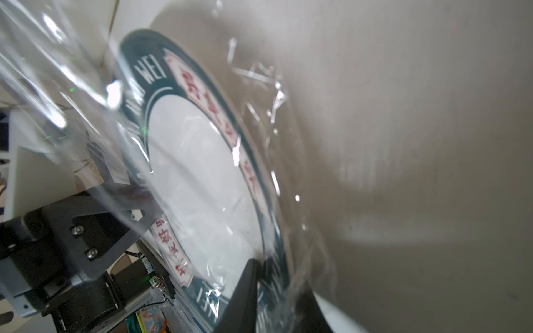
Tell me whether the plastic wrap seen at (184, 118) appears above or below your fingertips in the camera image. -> above
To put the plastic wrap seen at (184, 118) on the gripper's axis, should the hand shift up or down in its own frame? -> up
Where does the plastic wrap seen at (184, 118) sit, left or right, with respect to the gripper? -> left
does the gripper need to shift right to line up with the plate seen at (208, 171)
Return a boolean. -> false
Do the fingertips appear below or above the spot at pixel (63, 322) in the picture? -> above
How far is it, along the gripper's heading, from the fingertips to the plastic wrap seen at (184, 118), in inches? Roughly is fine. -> about 1 inch
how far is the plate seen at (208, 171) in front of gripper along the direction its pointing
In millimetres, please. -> about 22 millimetres
